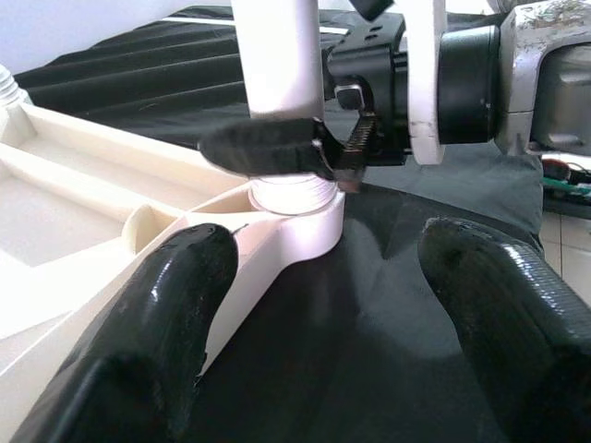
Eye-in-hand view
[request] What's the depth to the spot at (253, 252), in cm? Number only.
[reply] 17.6
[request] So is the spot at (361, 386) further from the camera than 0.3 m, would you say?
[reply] no
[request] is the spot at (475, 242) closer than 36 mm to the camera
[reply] no
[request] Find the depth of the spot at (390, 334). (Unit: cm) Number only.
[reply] 18.0
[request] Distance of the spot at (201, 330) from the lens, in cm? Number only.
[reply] 7.6
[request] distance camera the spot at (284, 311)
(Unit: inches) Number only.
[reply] 7.7
